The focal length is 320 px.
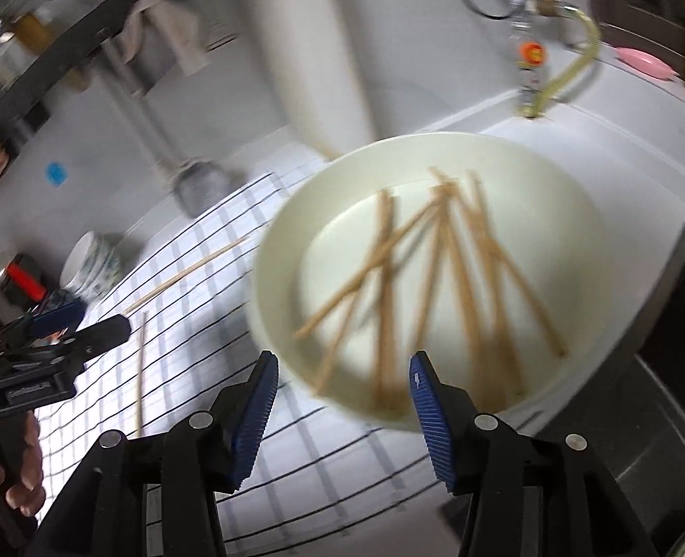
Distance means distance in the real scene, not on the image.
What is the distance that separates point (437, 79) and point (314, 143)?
0.751ft

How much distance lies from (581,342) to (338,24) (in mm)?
345

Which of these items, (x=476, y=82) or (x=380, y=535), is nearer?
(x=380, y=535)

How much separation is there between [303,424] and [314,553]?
0.368 feet

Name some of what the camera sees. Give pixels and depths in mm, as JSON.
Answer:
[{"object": "white basin", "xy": [594, 256], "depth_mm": 188}]

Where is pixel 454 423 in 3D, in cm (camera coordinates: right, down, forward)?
(3.0, 3.9, 7.5)

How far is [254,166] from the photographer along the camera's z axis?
56.6cm

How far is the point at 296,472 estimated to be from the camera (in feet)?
0.715

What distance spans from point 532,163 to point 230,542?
0.434 meters

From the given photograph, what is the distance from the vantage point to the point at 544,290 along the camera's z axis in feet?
0.730

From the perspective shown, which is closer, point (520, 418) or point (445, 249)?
point (520, 418)

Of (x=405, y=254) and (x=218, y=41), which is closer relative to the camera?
(x=405, y=254)

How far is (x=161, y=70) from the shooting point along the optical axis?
359mm

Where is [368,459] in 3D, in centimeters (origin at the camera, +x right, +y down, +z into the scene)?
(1.9, 13.6, 21.1)

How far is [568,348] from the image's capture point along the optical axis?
18.6 cm

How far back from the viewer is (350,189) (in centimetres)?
34.1

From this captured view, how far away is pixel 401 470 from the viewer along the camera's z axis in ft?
0.649

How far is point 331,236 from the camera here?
336mm
